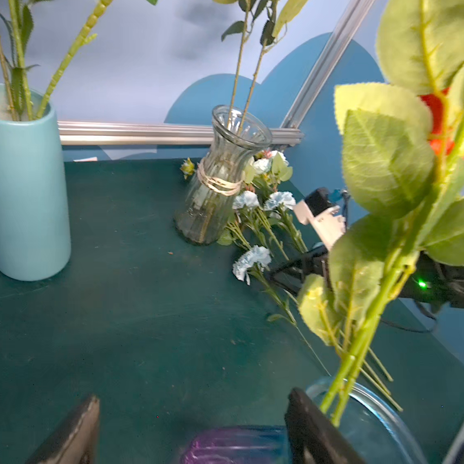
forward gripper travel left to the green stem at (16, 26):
22.4 centimeters
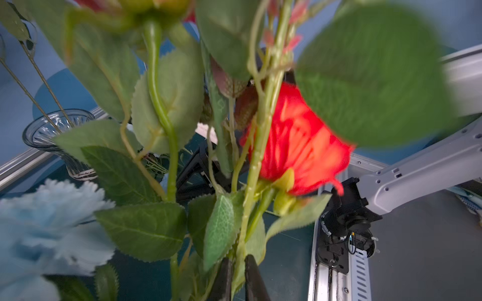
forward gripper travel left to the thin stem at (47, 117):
21.6 centimeters
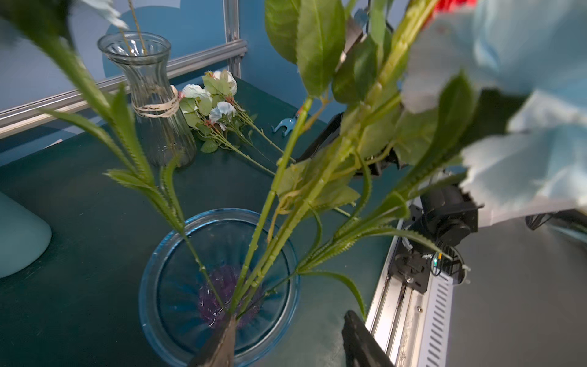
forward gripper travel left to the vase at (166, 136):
33.6 centimeters
